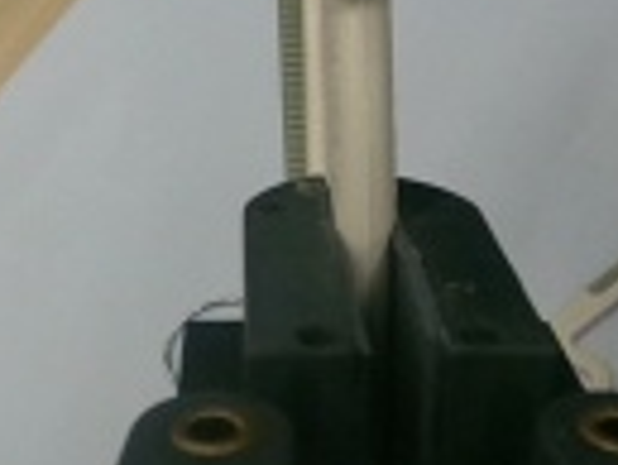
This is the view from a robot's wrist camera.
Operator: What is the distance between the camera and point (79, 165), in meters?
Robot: 0.483 meters
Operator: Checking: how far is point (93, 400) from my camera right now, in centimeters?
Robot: 39.8 centimeters
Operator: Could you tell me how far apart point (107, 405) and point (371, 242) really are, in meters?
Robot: 0.313 meters
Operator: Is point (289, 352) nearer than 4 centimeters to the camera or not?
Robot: No
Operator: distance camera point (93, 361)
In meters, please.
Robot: 0.410 meters
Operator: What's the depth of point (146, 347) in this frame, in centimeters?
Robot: 40.9 centimeters
